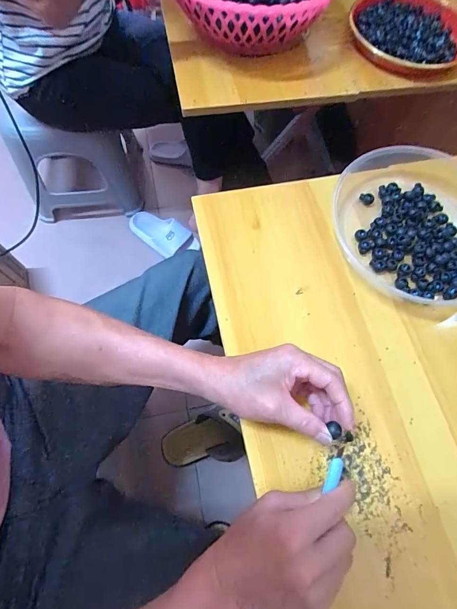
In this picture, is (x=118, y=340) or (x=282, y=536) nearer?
(x=282, y=536)

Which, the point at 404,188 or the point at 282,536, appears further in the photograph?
the point at 404,188

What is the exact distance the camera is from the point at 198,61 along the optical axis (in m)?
0.589

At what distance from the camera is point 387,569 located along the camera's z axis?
1.095 ft

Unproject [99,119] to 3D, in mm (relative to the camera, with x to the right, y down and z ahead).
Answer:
(-290, -418, 777)

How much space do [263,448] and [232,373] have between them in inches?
3.77

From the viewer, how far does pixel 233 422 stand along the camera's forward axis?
2.603ft

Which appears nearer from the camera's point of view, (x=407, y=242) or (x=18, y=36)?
(x=407, y=242)

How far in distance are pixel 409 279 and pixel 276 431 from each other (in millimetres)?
248

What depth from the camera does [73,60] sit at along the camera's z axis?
65.4cm

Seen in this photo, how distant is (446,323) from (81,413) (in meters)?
0.489

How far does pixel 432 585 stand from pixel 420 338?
0.237m

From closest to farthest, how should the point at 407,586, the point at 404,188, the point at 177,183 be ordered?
the point at 407,586, the point at 404,188, the point at 177,183

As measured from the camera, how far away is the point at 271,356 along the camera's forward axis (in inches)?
12.88

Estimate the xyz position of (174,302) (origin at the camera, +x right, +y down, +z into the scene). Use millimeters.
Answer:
(-90, -4, 589)

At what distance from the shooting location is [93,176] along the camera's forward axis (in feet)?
2.964

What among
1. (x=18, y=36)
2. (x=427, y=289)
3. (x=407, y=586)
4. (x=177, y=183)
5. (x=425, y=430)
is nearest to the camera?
(x=407, y=586)

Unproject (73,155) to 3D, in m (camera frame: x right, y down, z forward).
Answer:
(-0.380, -0.365, 0.847)

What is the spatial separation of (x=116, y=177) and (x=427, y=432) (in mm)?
915

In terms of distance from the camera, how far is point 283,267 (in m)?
0.440

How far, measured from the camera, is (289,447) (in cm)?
36.8

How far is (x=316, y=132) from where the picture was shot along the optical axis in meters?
0.826

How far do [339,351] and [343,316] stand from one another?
4.2cm
